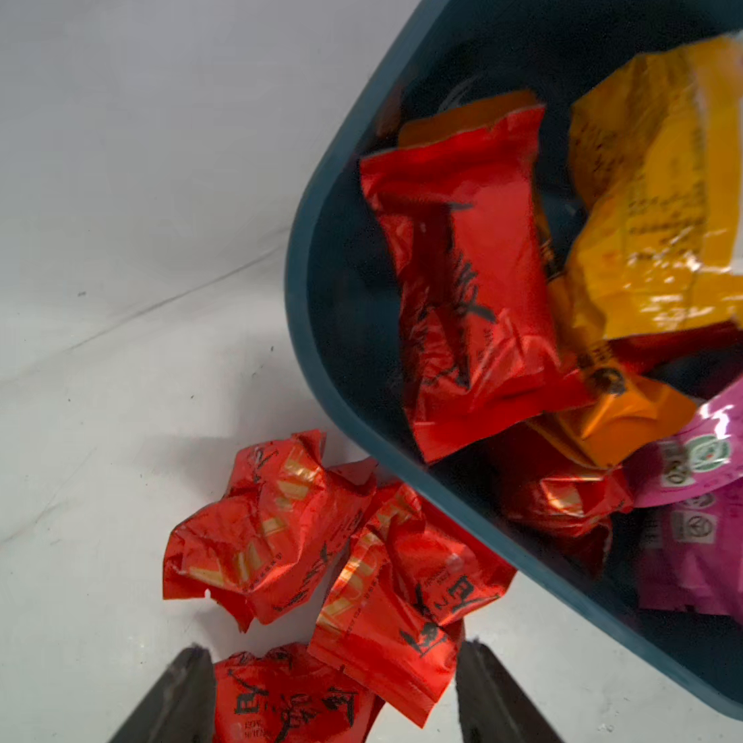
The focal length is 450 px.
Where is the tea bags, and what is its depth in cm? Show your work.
Pixel: (472, 280)
Endpoints: (445, 112), (507, 428)
Size in the image = √((507 - 445)² + (428 - 112)²) = 322 px
Actual size ≈ 8.8 cm
Depth = focal length × actual size / size in the image = 450 × 8.8 / 322 = 12.3 cm
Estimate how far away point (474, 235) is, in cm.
12.2
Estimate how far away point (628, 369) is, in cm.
14.2
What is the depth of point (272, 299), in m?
0.17
